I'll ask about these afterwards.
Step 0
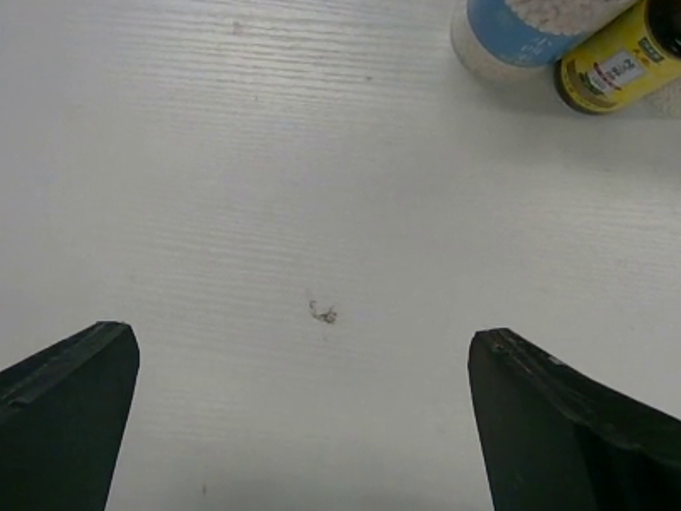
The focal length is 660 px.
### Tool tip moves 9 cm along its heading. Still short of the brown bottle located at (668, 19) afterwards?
yes

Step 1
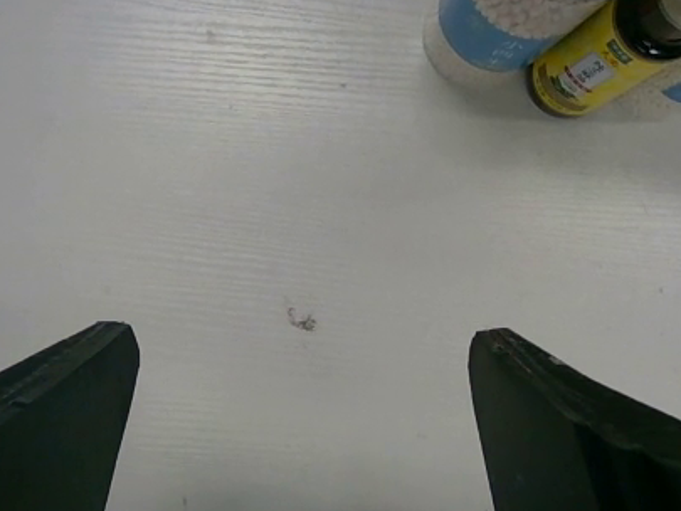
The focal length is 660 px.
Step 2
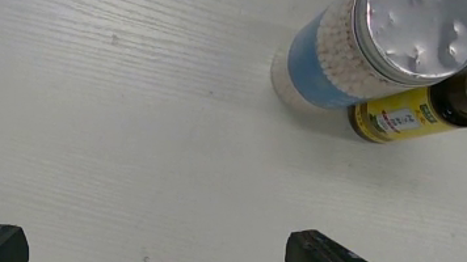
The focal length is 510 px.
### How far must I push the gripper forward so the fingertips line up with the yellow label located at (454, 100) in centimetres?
approx. 10.8 cm

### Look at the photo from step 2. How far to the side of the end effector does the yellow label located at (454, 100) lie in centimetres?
right: 14.3 cm

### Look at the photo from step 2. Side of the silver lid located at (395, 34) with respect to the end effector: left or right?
right

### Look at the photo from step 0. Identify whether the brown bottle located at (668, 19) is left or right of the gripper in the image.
right

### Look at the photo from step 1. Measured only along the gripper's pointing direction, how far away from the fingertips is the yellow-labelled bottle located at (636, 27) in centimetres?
approx. 14.5 cm

